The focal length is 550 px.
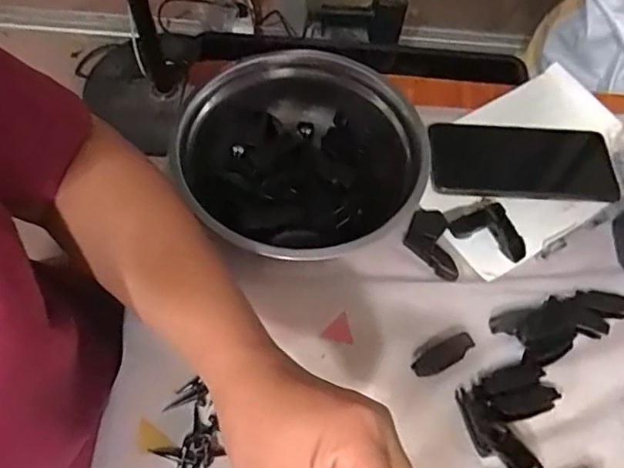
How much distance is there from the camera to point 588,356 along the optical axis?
42.8 cm

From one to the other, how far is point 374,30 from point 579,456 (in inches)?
39.15

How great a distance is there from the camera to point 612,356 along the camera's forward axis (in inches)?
16.90

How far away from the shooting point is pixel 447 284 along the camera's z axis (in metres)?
0.45

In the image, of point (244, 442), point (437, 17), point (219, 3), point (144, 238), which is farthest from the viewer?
point (437, 17)

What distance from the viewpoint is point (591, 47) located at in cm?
105.4

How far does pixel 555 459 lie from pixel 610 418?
5.5 cm

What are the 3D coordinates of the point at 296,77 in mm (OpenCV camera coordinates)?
(-14, -141, 499)

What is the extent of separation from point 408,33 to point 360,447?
4.185 ft

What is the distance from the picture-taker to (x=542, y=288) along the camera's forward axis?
45.3 centimetres

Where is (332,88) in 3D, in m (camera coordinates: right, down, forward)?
(0.018, -0.131, 0.498)

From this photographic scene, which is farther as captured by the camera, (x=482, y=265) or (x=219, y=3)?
(x=219, y=3)

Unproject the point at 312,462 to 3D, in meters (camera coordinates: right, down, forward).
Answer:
(0.000, 0.095, 0.230)

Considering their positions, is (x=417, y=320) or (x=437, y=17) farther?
(x=437, y=17)

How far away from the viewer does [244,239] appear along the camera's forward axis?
1.326ft

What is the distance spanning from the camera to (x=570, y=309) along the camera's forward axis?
0.44m

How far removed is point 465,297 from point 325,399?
0.785ft

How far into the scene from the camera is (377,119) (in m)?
0.49

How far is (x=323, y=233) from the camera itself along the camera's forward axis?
0.43 m

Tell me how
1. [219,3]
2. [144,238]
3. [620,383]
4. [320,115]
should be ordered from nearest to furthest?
[144,238]
[620,383]
[320,115]
[219,3]

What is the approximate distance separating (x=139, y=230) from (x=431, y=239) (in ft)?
0.82

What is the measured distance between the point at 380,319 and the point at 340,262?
5.8 cm
